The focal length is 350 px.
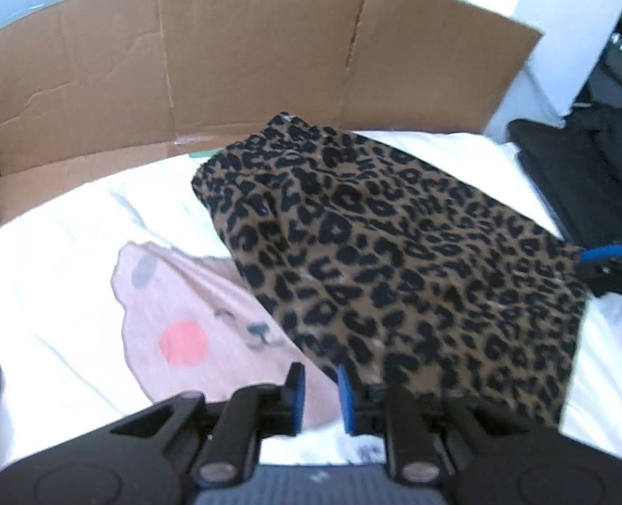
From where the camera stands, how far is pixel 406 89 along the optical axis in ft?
1.21

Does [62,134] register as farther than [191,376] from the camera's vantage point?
Yes

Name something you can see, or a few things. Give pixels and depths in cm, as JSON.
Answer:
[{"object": "cardboard", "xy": [229, 55], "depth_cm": 32.3}, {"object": "leopard-print garment", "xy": [397, 259], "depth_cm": 27.1}]

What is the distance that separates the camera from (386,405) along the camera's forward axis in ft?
0.29

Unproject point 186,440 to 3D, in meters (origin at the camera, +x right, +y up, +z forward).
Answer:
(-0.030, -0.043, 0.070)

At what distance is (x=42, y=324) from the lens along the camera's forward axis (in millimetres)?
224

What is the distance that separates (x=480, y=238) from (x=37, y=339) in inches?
15.87

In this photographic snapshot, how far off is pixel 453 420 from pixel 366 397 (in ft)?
0.10

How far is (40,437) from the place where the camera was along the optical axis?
0.17 meters

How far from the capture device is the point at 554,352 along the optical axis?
23.9 centimetres

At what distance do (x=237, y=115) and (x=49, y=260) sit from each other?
260 mm

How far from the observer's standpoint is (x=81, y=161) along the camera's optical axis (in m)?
0.35

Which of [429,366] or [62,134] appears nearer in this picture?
[429,366]

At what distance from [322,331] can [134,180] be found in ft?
0.80

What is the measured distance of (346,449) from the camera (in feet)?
0.66

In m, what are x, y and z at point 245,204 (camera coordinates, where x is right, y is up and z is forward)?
(-0.049, 0.037, 0.257)

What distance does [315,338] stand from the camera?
218 mm
